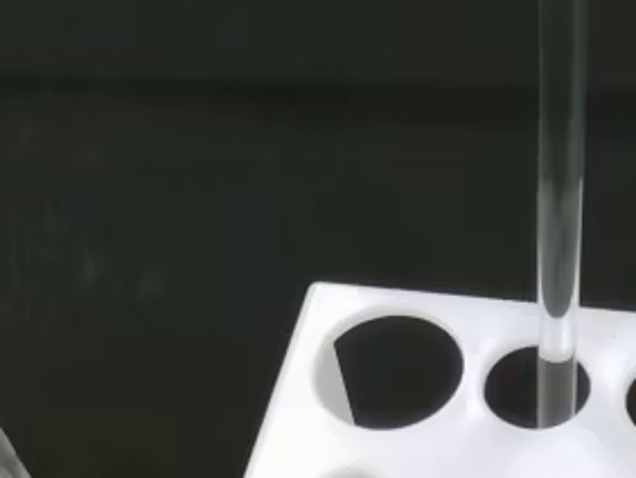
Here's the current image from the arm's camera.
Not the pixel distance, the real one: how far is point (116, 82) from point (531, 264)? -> 0.176m
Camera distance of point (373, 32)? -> 0.497m
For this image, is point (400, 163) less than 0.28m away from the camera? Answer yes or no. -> No
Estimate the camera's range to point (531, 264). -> 0.411m
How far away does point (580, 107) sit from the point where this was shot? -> 0.230m
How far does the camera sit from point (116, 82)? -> 0.501m
